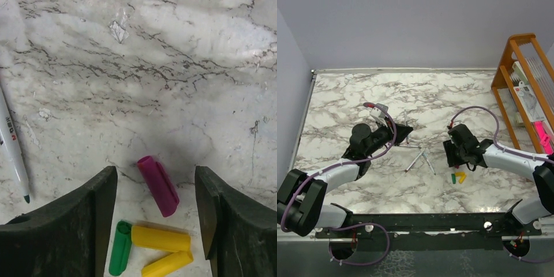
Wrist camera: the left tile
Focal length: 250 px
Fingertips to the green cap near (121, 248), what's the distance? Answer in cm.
7.1
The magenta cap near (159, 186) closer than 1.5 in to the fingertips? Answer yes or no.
Yes
